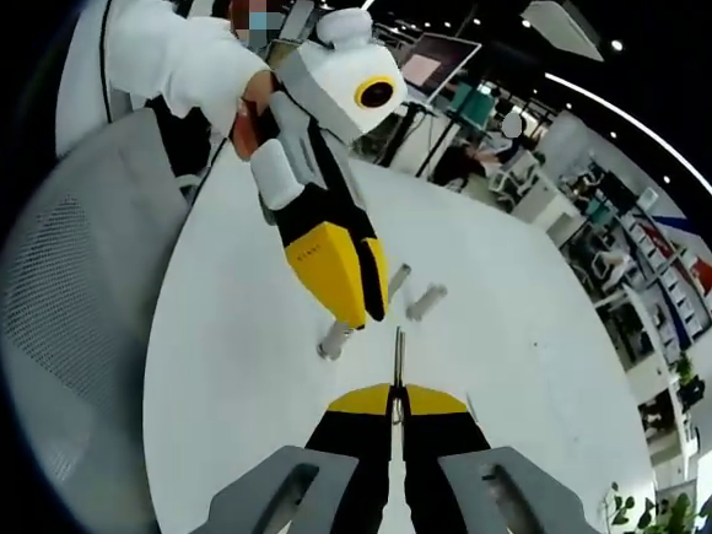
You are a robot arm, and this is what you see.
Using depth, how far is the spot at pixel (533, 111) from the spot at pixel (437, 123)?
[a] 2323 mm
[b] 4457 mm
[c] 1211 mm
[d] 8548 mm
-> [b] 4457 mm
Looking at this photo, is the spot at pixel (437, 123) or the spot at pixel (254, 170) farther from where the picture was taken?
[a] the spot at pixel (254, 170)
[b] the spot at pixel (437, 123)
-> [b] the spot at pixel (437, 123)
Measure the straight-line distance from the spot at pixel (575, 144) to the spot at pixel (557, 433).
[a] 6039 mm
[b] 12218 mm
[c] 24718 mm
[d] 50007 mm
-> [a] 6039 mm
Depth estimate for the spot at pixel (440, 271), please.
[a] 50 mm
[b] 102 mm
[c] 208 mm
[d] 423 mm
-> [d] 423 mm
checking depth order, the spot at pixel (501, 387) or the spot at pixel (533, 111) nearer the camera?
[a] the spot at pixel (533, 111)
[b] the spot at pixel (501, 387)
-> [b] the spot at pixel (501, 387)
